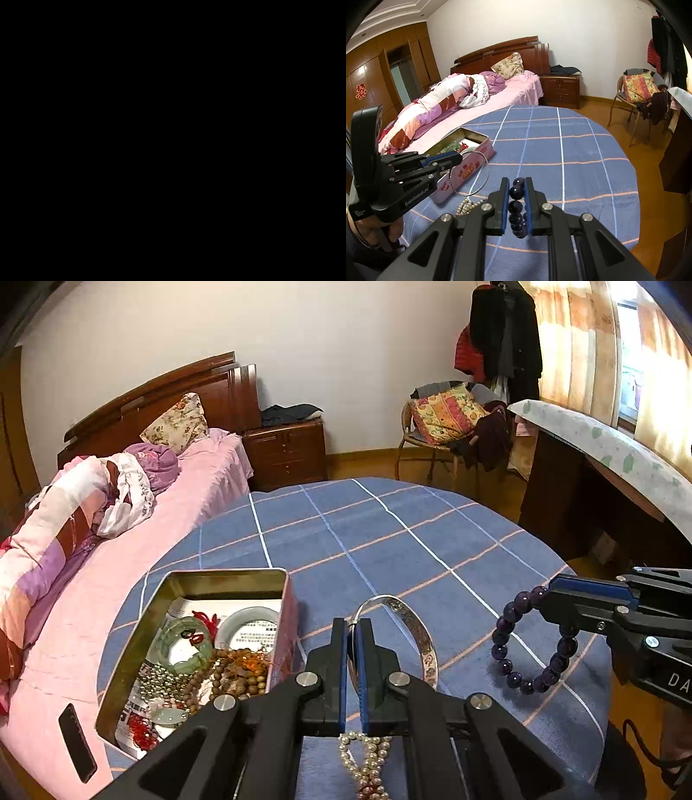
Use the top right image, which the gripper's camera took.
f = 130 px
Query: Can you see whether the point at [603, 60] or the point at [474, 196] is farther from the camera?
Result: The point at [603, 60].
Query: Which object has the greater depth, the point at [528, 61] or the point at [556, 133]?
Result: The point at [528, 61].
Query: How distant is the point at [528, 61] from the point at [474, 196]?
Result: 1.90 m.
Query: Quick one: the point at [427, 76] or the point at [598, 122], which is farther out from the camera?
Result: The point at [427, 76].
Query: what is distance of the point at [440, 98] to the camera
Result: 0.93 m.
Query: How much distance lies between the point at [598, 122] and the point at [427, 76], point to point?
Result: 3.48 m.
